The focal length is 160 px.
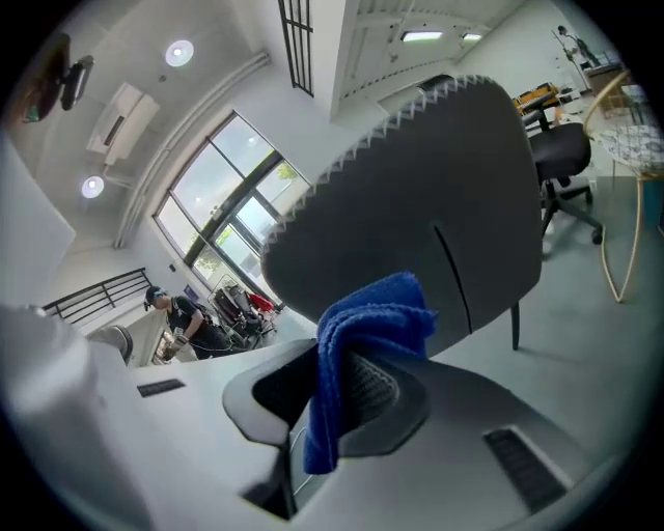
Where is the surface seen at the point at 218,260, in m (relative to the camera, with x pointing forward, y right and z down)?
(3.173, -2.638, -0.050)

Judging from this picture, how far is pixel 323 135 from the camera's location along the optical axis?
2520mm

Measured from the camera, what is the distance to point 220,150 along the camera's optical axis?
2586 mm

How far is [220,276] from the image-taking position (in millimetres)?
3256

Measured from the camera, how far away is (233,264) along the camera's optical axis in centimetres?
324.5

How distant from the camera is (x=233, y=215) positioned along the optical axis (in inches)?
118.37

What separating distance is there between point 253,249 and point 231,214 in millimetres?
914

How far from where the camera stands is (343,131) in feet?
8.30

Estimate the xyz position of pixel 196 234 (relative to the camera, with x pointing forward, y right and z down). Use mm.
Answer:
(2971, -3170, -655)

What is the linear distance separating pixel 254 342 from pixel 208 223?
108.54 inches

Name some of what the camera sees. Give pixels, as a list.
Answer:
- cloth [363,341]

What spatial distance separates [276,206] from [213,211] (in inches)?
58.41

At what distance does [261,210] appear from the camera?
10.027ft

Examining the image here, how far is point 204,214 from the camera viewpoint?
2.90 meters

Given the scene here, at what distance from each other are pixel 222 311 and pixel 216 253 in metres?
1.31
